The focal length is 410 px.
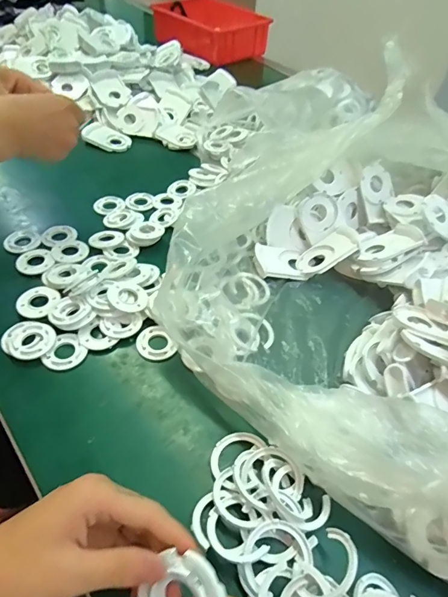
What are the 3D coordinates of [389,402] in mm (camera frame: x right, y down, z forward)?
(139, 87, 340)

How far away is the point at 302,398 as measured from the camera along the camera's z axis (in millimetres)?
372

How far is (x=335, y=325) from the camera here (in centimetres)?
47.7

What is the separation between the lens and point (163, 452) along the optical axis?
14.21 inches

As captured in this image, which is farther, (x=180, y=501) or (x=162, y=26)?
(x=162, y=26)

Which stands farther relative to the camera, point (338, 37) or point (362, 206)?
point (338, 37)

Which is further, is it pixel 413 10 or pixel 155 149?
pixel 413 10

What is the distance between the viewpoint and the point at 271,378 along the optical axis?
383mm

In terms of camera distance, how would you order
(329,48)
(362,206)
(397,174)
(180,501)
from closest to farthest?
(180,501), (362,206), (397,174), (329,48)

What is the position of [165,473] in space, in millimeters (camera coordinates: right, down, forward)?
(-50, 150, 348)

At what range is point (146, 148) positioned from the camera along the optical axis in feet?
2.47

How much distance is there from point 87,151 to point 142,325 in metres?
0.45

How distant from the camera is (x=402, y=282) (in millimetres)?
463

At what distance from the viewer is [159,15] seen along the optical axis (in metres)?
1.17

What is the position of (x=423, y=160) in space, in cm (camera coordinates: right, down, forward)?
(26.3, -18.2, 53.6)

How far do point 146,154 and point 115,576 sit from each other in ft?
2.18

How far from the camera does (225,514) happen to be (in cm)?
32.0

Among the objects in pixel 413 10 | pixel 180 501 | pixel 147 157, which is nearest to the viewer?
pixel 180 501

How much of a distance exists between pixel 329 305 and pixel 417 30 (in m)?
1.46

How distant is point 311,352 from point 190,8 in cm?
127.4

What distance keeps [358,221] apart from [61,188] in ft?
1.50

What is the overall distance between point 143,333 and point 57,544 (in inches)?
9.31

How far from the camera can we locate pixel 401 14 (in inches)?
56.99
